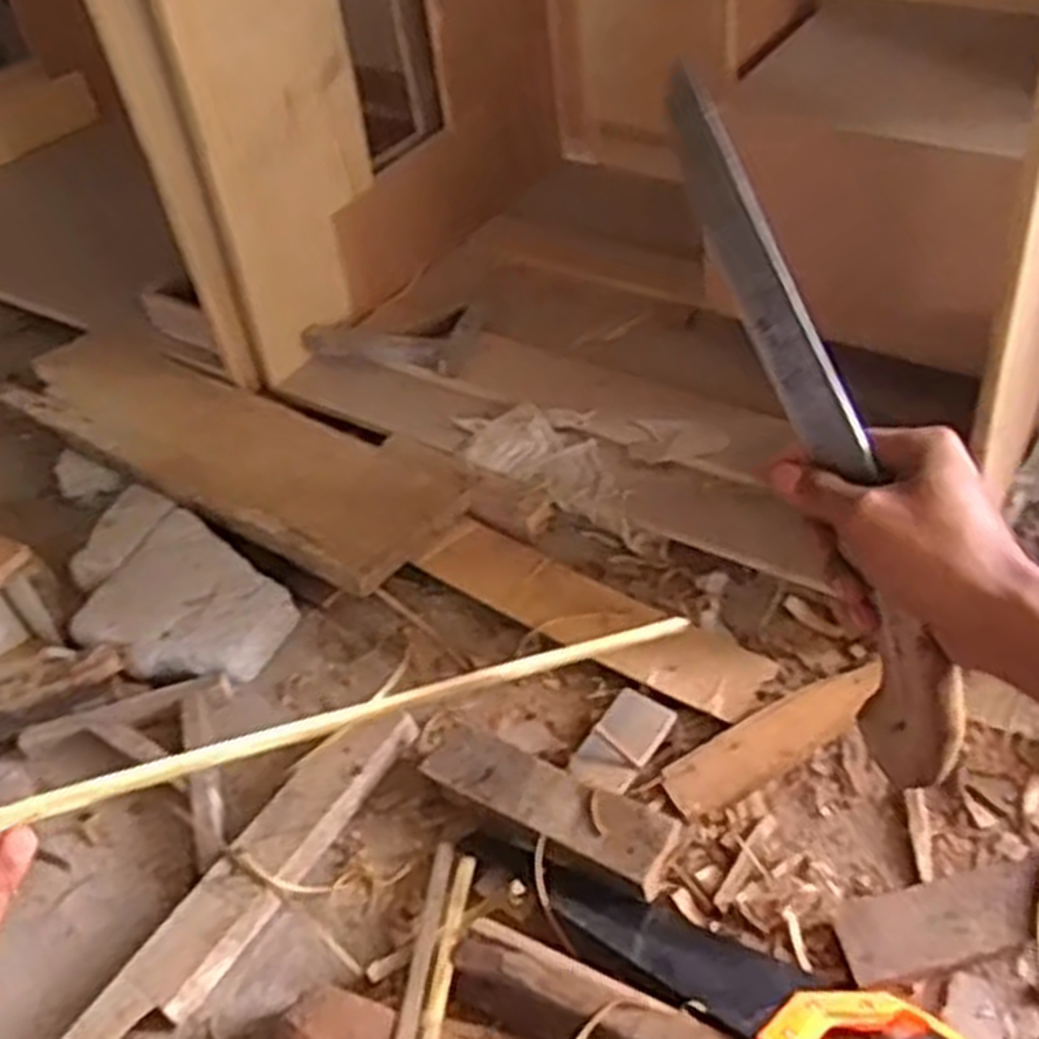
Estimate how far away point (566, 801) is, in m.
0.962
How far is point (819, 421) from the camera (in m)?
0.501
